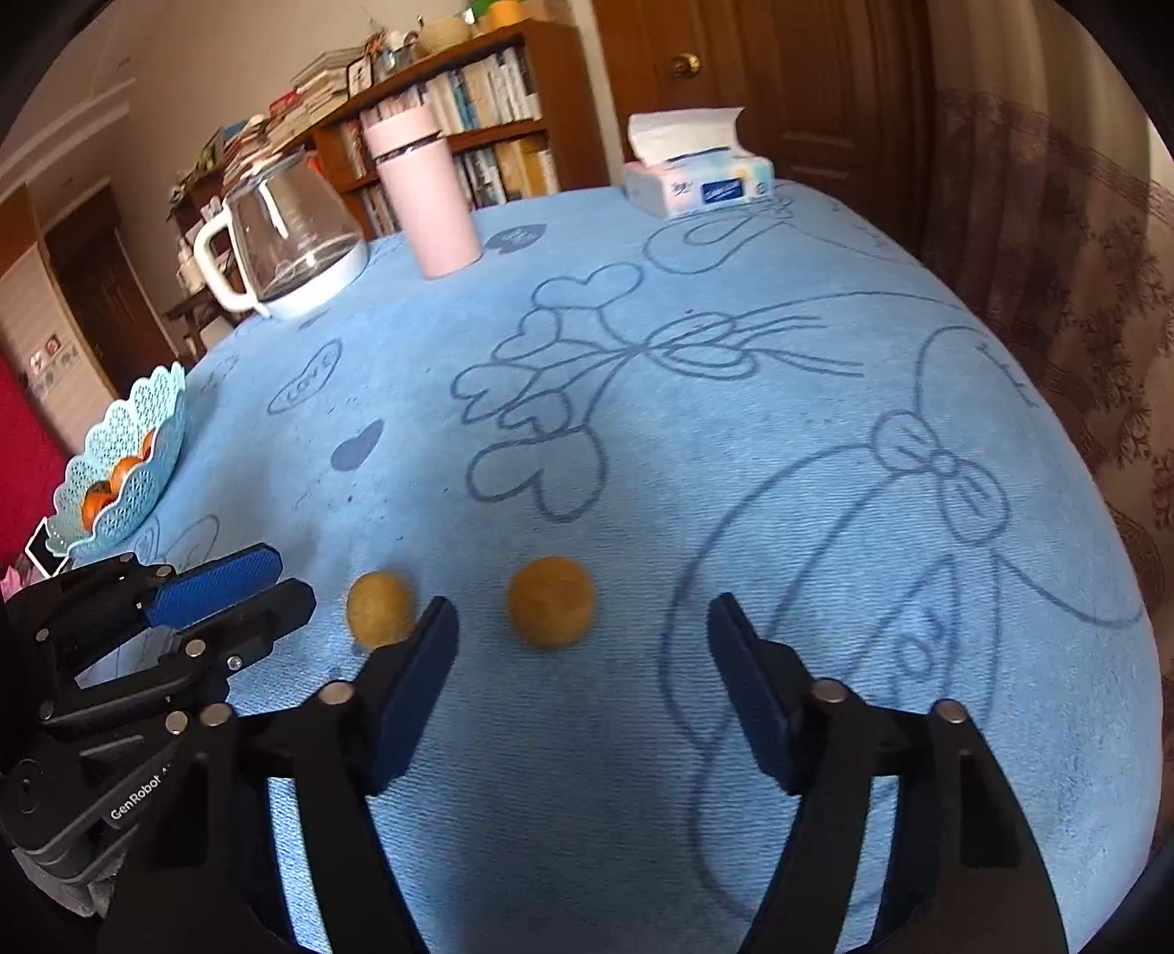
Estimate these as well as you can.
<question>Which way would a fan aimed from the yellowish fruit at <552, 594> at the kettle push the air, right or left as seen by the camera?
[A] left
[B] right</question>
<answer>A</answer>
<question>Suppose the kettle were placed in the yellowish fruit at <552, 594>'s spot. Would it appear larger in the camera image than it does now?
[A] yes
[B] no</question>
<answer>A</answer>
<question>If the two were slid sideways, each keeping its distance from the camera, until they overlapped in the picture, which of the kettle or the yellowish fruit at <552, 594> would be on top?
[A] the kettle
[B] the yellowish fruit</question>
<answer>B</answer>
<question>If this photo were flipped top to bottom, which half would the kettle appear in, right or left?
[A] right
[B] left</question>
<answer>B</answer>
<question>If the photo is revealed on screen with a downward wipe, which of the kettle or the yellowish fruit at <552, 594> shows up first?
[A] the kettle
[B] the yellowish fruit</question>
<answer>A</answer>
